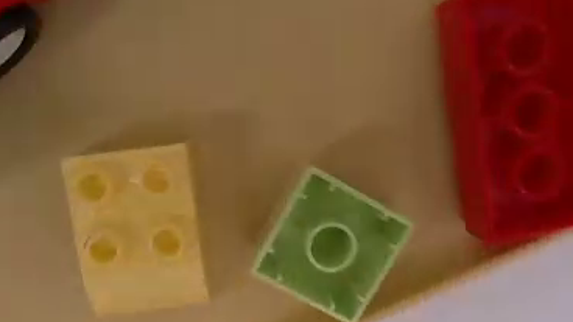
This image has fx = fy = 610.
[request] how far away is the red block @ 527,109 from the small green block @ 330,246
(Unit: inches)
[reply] 2.5 inches.
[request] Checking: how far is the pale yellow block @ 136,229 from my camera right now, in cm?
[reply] 16.2 centimeters.
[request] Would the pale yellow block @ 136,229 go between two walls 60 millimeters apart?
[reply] Yes.
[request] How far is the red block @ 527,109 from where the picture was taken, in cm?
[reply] 15.9 centimeters.
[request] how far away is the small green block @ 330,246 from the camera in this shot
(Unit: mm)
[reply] 166 millimeters.
